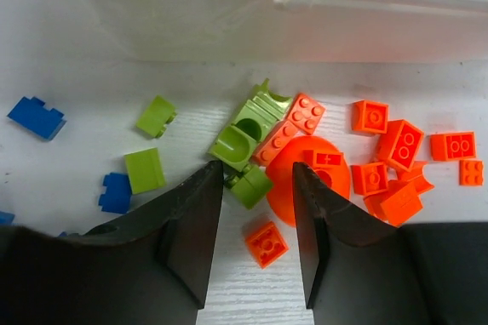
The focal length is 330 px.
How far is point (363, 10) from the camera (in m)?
0.093
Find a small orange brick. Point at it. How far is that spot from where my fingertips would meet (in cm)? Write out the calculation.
Where the fingertips would meet: at (261, 168), depth ≈ 14.9 cm
Small orange brick: at (266, 243), depth ≈ 15.8 cm
Ahead = object depth − fingertip depth = 15.8 − 14.9 = 0.9 cm
Right of the fingertips ≈ 0.2 cm
Down from the fingertips ≈ 3.7 cm
Straight-line distance = √(ahead² + right² + down²) = √(0.9² + 0.2² + 3.7²) = 3.8 cm
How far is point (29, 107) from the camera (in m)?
0.124
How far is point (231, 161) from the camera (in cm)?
14.6
